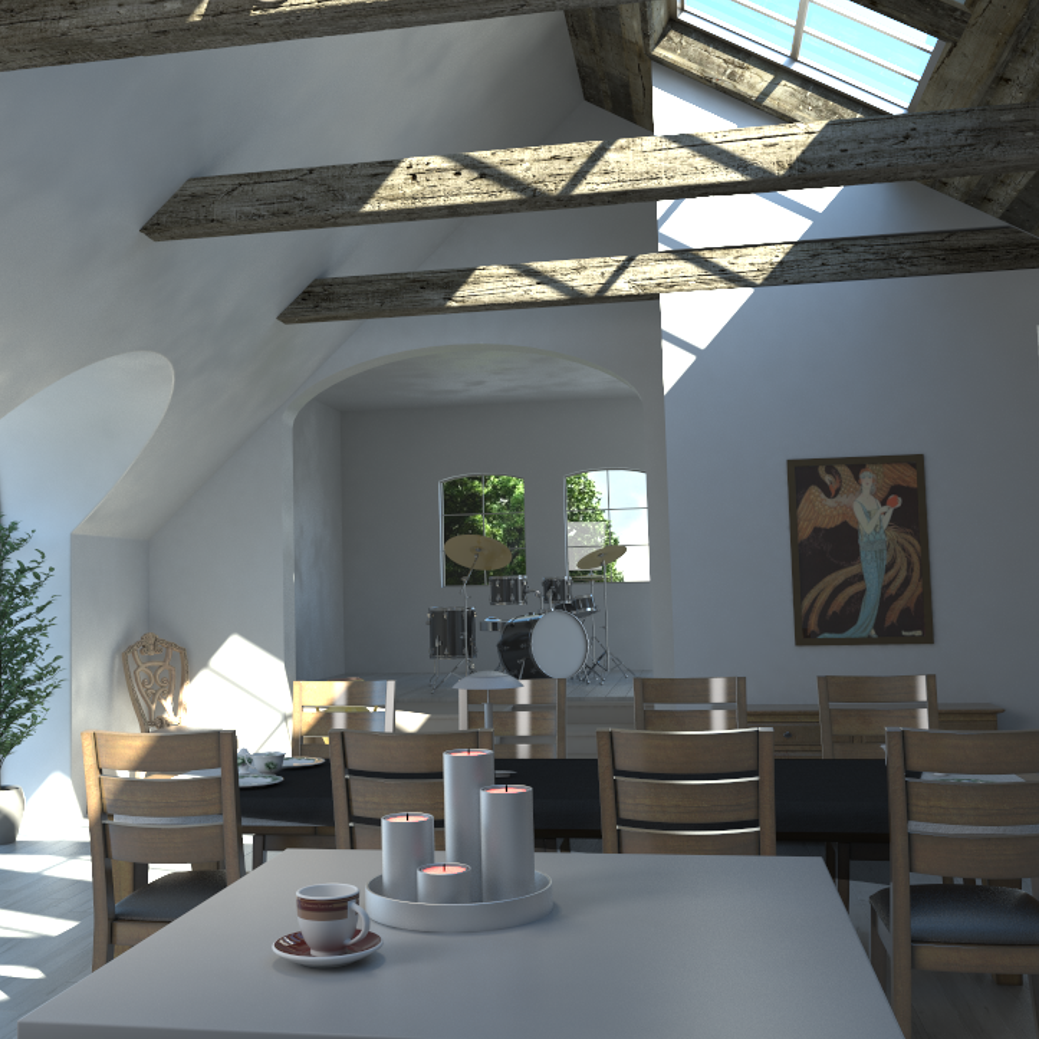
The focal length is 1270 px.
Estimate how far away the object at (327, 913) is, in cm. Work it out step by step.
Opposite edges: (298, 919), (368, 919)
Actual size: about 9.6 cm
Apparent size = 368 - 298 = 70 px
Distance from the camera = focal length * actual size / apparent size = 1270 * 9.6 / 70 = 174.2 cm
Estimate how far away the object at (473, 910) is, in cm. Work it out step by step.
Opposite edges: (364, 906), (552, 901)
Actual size: about 30.0 cm
Apparent size = sqrt((552 - 364)^2 + (906 - 901)^2) = 188 px
Distance from the camera = focal length * actual size / apparent size = 1270 * 30.0 / 188 = 202.7 cm
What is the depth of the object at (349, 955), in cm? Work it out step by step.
Opposite edges: (272, 945), (380, 945)
Actual size: about 14.9 cm
Apparent size = 380 - 272 = 108 px
Distance from the camera = focal length * actual size / apparent size = 1270 * 14.9 / 108 = 175.2 cm
